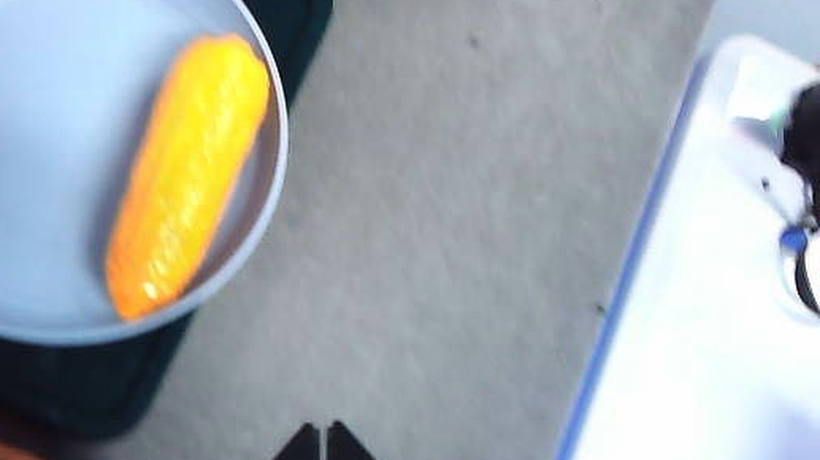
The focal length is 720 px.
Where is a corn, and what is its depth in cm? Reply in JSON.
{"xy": [187, 172], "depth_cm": 33.5}
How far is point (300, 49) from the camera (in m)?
0.391
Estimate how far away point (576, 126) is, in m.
0.418
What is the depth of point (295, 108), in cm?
39.0
